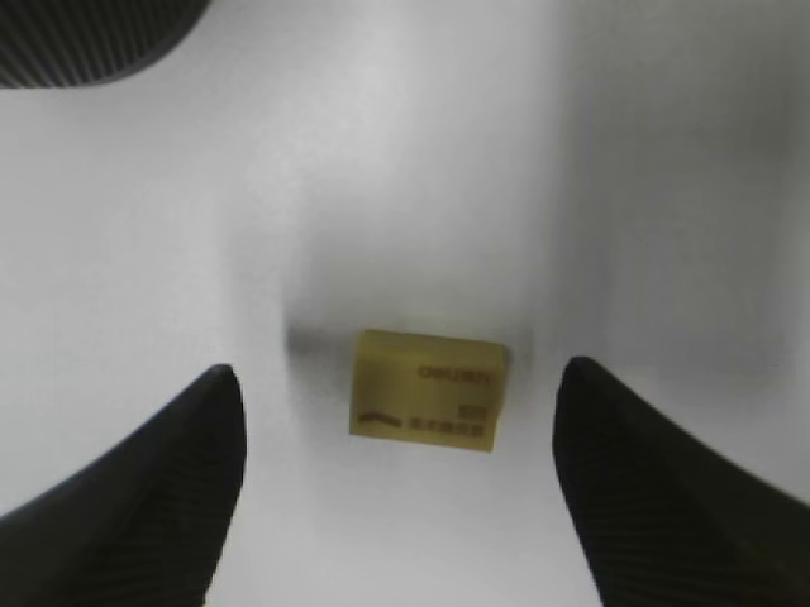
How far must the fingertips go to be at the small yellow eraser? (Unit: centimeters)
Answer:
1.0 cm.
